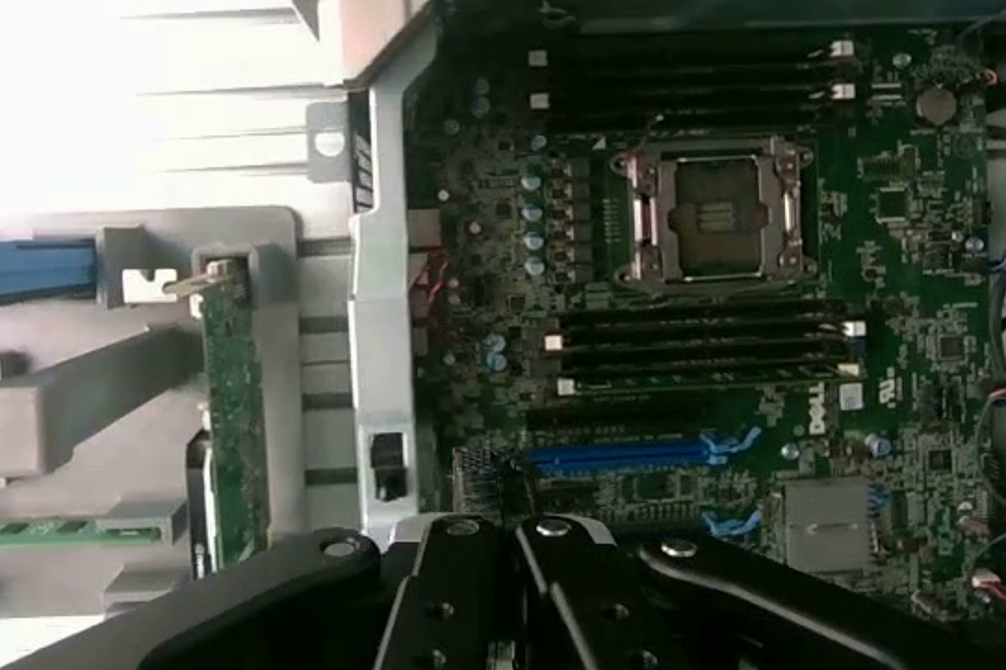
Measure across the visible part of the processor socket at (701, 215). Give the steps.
Real size ≈ 8.3 cm
Edge pixels: (633, 218), (798, 213)
Size in the image = √((798 − 633)² + (218 − 213)²) = 165 px
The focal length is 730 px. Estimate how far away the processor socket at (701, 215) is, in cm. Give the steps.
Distance from the camera = focal length × real size / size in the image = 730 × 8.3 / 165 = 36.7 cm
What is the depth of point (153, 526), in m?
0.350
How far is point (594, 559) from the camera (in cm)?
9.9
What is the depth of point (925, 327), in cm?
36.9
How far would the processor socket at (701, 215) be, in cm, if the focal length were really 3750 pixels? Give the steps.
Distance from the camera = focal length × real size / size in the image = 3750 × 8.3 / 165 = 188.6 cm
